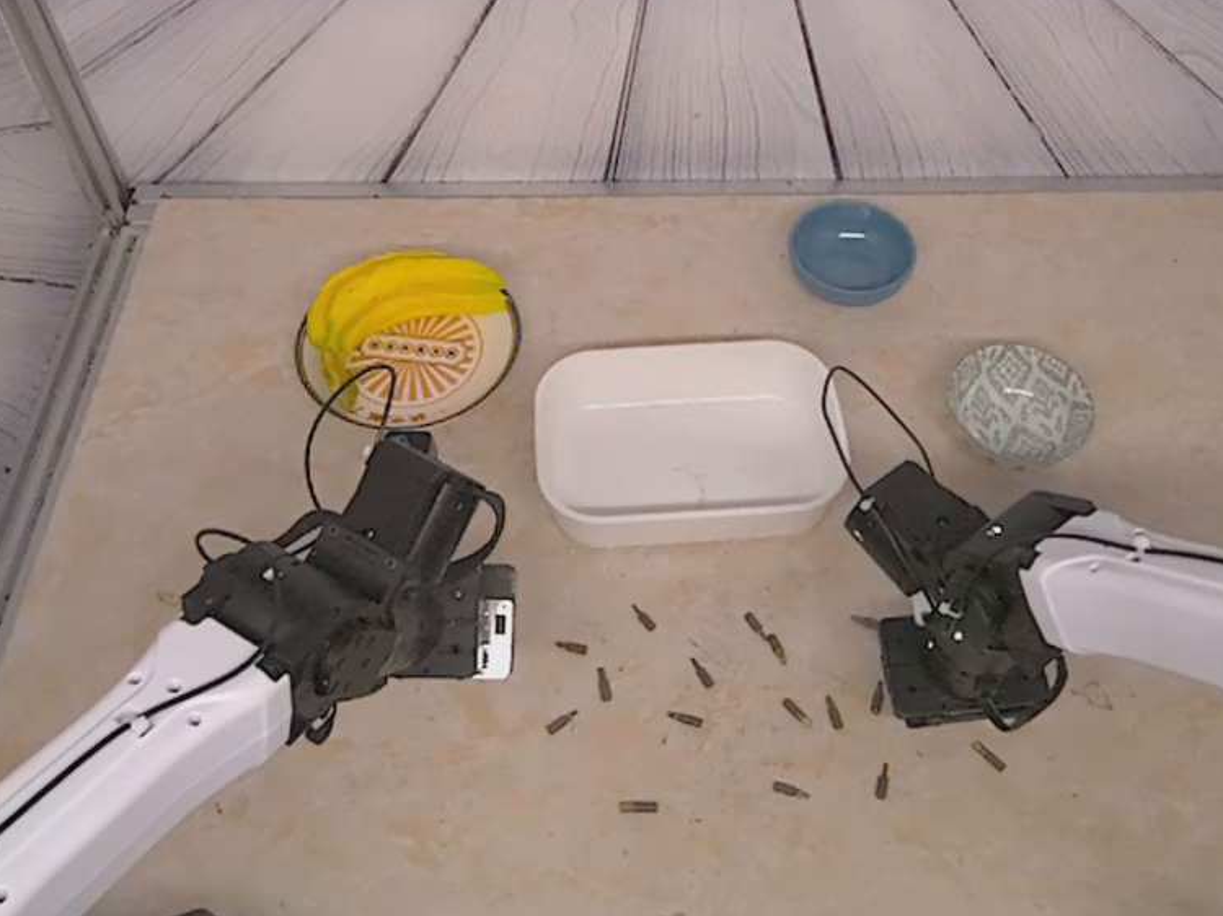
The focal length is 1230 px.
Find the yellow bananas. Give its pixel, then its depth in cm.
(356, 299), 107.4 cm
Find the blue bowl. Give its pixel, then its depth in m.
(842, 251), 1.155 m
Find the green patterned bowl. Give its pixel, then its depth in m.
(1018, 406), 1.050 m
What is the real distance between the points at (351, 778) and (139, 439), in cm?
36.1
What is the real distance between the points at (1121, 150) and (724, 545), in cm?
60.6
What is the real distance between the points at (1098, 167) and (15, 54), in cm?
104.7
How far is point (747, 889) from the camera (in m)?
0.818
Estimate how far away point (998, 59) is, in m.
1.161
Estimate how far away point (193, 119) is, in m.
1.207
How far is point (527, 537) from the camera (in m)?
0.984
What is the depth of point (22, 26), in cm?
108.3
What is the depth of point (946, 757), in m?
0.871
